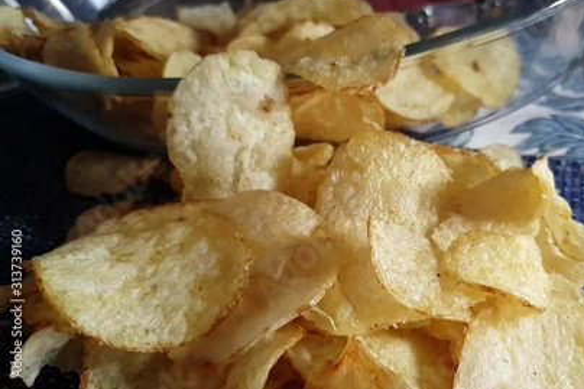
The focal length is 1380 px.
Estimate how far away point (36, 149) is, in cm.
47.6
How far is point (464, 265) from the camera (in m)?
0.338
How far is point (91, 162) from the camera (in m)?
0.451
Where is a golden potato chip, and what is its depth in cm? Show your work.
Location: (148, 258)
Opposite edges: (44, 295), (249, 261)
Span in pixels = sqrt((249 - 44)^2 + (295 - 261)^2) = 208 px
Real span ≈ 5.2 cm
Distance = focal length * real span / span in pixels = 1380 * 5.2 / 208 = 34.5 cm
